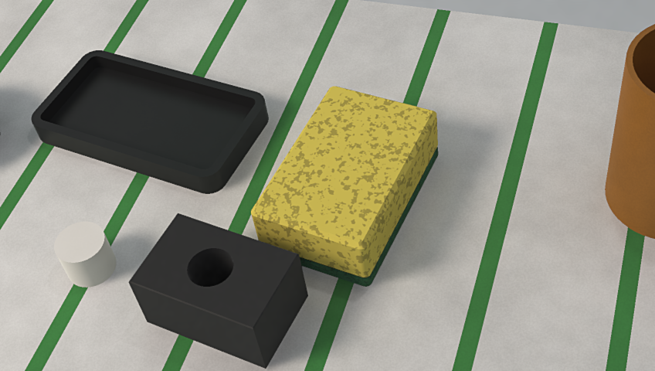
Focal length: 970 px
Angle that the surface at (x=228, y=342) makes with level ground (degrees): 90 degrees
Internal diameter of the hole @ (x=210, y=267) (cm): 2.0 cm
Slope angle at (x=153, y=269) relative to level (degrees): 0 degrees
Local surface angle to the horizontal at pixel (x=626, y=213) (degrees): 90 degrees
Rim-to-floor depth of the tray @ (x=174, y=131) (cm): 0.8 cm
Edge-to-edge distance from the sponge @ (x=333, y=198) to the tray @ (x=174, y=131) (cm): 3.5 cm
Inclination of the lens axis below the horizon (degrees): 49 degrees
